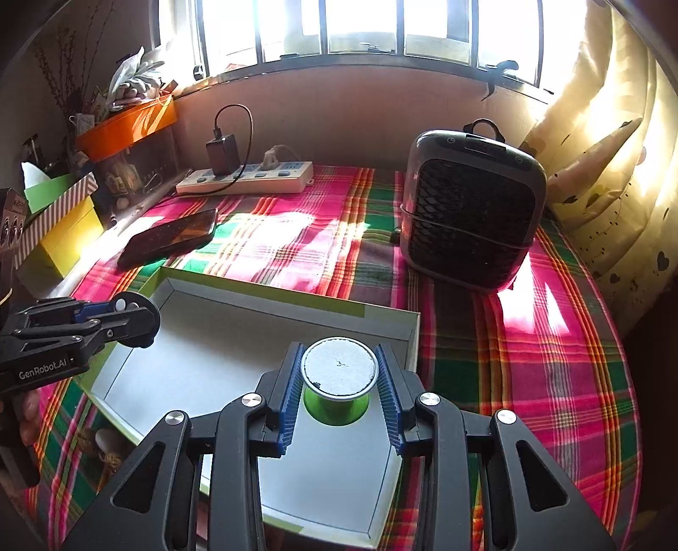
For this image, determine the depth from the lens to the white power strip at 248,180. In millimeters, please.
The white power strip at 248,180 sits about 370 millimeters away.

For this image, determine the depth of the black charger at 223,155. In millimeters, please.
The black charger at 223,155 sits about 366 millimeters away.

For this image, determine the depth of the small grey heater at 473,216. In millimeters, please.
The small grey heater at 473,216 sits about 173 millimeters away.

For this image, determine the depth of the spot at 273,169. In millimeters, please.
The spot at 273,169 sits about 387 millimeters away.

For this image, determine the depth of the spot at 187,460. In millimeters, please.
The spot at 187,460 sits about 52 millimeters away.

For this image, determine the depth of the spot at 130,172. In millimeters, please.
The spot at 130,172 sits about 393 millimeters away.

